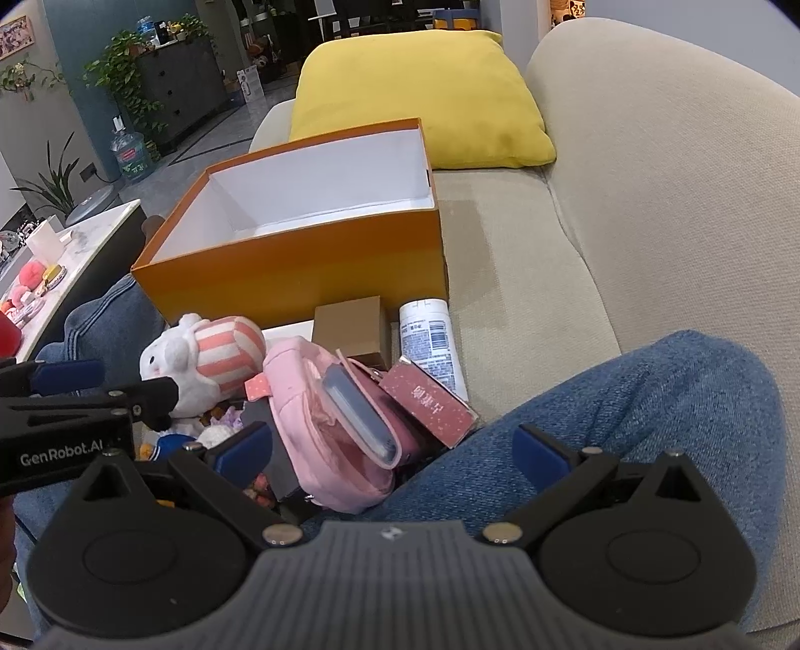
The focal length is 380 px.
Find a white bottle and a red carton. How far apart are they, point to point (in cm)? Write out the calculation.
White bottle: at (429, 339), depth ≈ 30.1 cm
Red carton: at (429, 404), depth ≈ 19.2 cm
Gap across the image ≈ 3.5 cm
Depth gap = 30.1 − 19.2 = 10.9 cm
Total distance = √(gap across the image² + depth gap²) = √(3.5² + 10.9²) = 11.4 cm
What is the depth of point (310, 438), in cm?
18.7
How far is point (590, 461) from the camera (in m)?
0.078
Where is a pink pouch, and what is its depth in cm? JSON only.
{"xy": [325, 414], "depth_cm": 20.2}
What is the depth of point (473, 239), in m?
0.430
